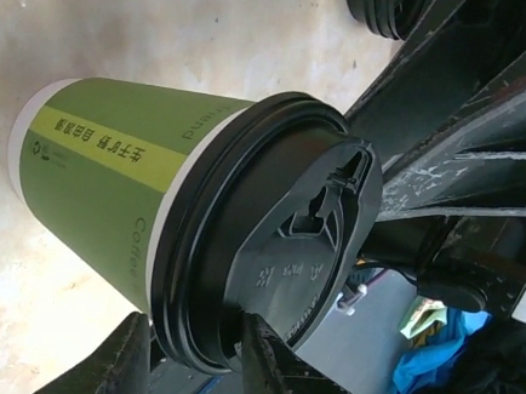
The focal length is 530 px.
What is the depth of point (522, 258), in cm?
38.7
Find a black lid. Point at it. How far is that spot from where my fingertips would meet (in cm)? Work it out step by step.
Where the fingertips would meet: at (194, 324), depth ≈ 14.9 cm
Black lid: at (276, 207), depth ≈ 12.9 cm
Ahead = object depth - fingertip depth = 12.9 - 14.9 = -2.0 cm
Right of the fingertips ≈ 2.0 cm
Down from the fingertips ≈ -3.1 cm
Straight-line distance = √(ahead² + right² + down²) = √((-2.0)² + 2.0² + (-3.1)²) = 4.2 cm
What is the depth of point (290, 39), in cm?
30.9
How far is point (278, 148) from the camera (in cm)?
13.5
